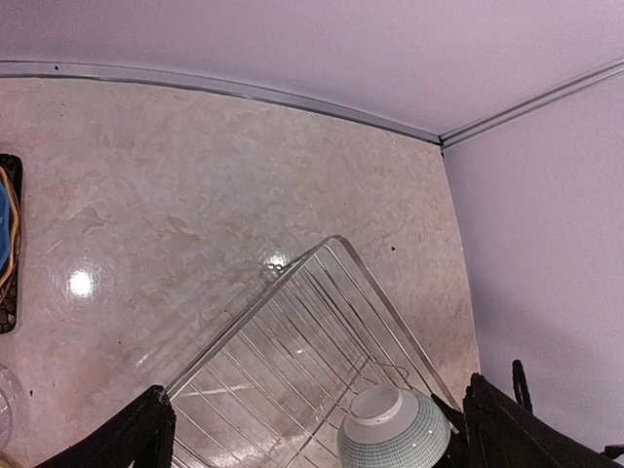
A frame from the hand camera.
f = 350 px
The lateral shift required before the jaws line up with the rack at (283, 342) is 4.0 centimeters left.
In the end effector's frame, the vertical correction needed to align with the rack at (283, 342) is 24.6 centimeters down.
